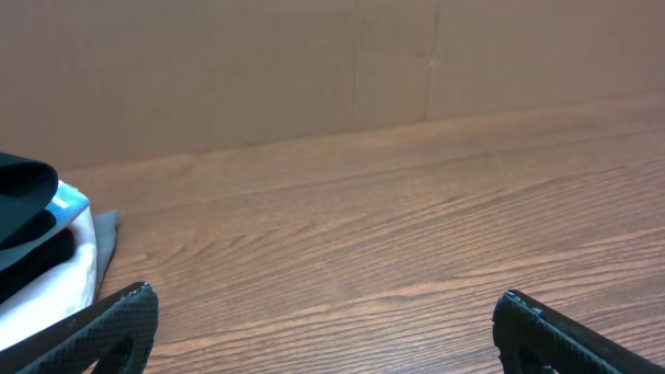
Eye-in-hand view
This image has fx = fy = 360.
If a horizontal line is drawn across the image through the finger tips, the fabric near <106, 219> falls above it.
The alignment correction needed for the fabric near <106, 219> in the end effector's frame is 25 cm left and 14 cm down.
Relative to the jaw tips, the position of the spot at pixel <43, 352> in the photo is lower.
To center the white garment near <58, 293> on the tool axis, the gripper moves 21 cm left and 13 cm down.
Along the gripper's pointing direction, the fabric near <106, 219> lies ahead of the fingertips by 26 cm.
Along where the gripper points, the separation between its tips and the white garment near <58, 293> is 13 cm.
